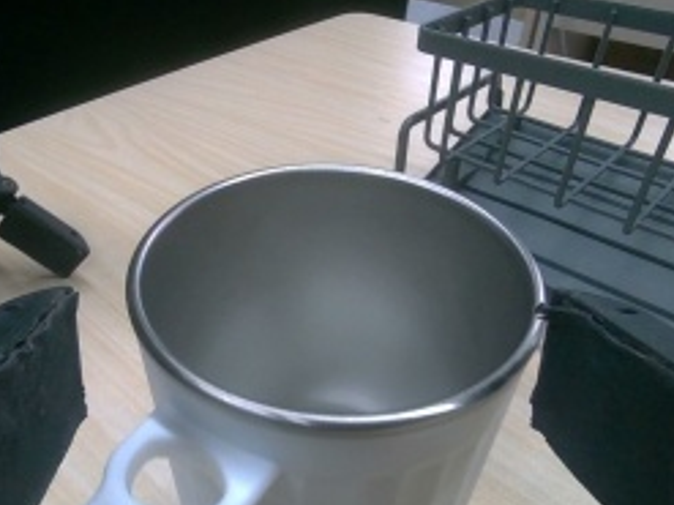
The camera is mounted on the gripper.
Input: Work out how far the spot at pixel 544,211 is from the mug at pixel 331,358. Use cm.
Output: 15.5 cm
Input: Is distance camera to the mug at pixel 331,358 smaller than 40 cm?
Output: yep
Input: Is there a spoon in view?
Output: No, there isn't
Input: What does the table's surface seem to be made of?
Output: Light-coloured wood
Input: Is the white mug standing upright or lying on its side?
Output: The white mug is upright.
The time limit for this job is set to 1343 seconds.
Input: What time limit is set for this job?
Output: The time limit is 1343 seconds.
